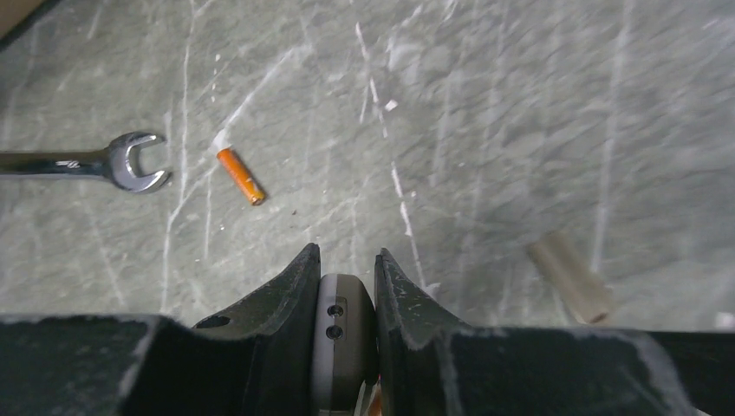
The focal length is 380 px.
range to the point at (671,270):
22.9 cm
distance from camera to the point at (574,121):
23.7 cm
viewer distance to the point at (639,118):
23.3 cm
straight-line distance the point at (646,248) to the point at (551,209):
6.2 cm
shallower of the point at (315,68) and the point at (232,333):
The point at (232,333)
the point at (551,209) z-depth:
23.7 cm
